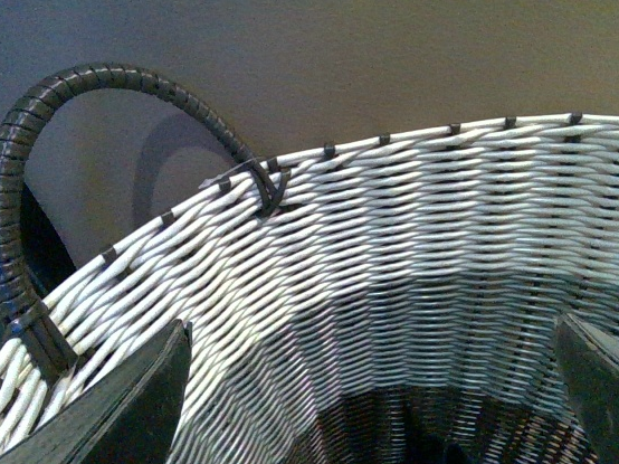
From the look of it, point x=105, y=1 is 219 mm from the camera.
From the look of it, the white woven basket @ x=437, y=245 is 312 mm from the camera.
From the look of it, point x=408, y=94 is 265 mm from the camera.
From the look of it, point x=259, y=308 is 290 mm from the camera.
